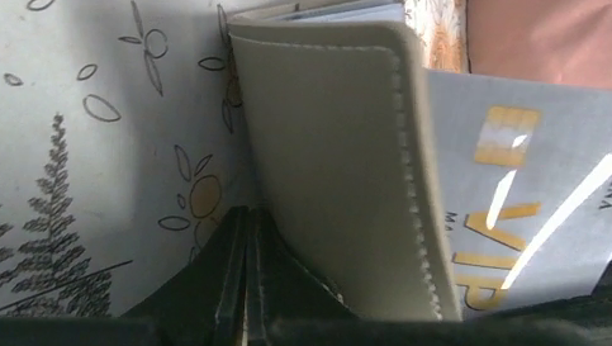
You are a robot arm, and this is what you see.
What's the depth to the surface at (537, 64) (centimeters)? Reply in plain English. Looking through the camera, the surface at (537, 64) is about 33.3 centimeters away.
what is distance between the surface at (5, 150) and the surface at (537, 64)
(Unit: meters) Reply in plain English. The distance of the surface at (5, 150) from the surface at (537, 64) is about 0.315 meters.
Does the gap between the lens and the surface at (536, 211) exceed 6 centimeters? yes
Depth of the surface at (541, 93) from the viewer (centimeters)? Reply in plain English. From the lens, the surface at (541, 93) is about 9.4 centimeters away.
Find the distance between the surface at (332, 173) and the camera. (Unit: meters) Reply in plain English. The distance between the lens and the surface at (332, 173) is 0.101 meters.
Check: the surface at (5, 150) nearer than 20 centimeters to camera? yes
